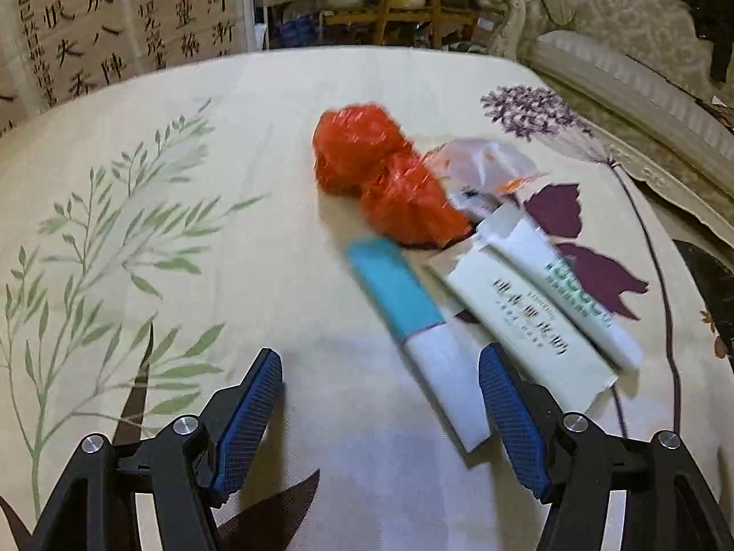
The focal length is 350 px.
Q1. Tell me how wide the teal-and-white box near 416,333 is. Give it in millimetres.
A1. Around 19 millimetres across.

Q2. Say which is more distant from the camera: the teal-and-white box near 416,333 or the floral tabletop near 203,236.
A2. the floral tabletop

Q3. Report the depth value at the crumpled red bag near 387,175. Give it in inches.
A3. 5.6 inches from the camera.

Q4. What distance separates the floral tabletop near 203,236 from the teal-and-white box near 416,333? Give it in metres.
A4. It comes to 0.112 metres.

